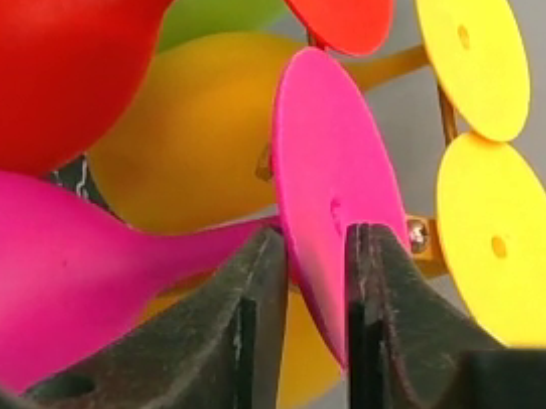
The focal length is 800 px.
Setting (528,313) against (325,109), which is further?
(528,313)

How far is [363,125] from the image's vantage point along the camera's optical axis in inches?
7.75

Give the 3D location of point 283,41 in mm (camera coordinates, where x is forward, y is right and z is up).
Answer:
(314, 4, 65)

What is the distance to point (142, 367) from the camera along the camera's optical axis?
81mm

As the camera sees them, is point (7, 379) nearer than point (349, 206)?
Yes

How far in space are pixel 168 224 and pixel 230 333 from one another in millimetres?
239

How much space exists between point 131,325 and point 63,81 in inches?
2.73

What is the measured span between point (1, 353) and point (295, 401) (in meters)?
0.141

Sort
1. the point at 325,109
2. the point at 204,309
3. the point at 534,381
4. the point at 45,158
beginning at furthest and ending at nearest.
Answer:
1. the point at 45,158
2. the point at 325,109
3. the point at 204,309
4. the point at 534,381

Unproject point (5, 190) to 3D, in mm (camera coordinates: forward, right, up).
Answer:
(213, -69, 4)

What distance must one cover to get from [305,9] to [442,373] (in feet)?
0.363

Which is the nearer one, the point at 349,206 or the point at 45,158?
the point at 349,206

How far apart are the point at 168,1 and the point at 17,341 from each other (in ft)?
0.312

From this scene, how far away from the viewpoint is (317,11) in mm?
174

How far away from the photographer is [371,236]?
0.430 ft

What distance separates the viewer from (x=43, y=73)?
217mm

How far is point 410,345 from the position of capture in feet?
0.278

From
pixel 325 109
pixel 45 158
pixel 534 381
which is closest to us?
pixel 534 381

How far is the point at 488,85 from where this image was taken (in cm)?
26.4

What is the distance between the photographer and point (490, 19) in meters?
0.276

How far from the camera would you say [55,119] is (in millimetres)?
227

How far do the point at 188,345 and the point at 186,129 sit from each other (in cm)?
21.9

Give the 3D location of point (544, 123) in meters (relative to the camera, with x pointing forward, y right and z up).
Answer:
(0.411, 0.146, 0.043)
